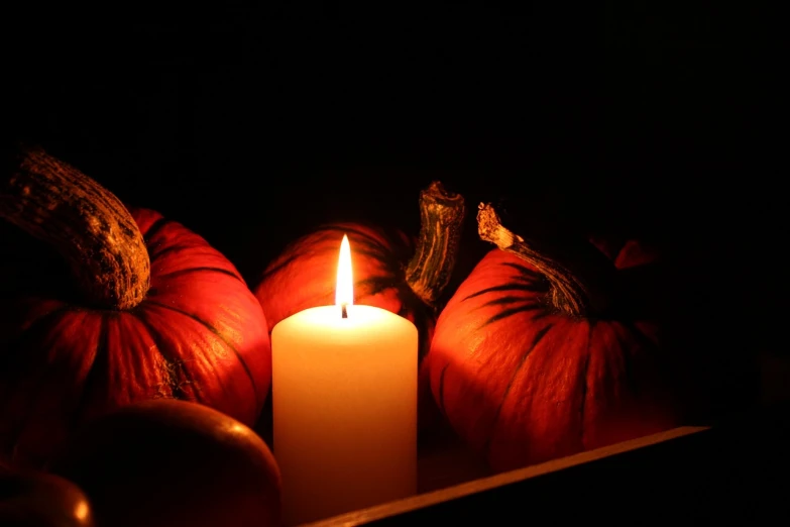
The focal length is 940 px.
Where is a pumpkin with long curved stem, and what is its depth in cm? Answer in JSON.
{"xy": [549, 352], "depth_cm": 45.5}
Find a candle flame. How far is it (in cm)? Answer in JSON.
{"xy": [344, 276], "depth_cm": 45.5}
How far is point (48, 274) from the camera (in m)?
0.449
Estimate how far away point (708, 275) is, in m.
0.478
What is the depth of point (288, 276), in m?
0.533
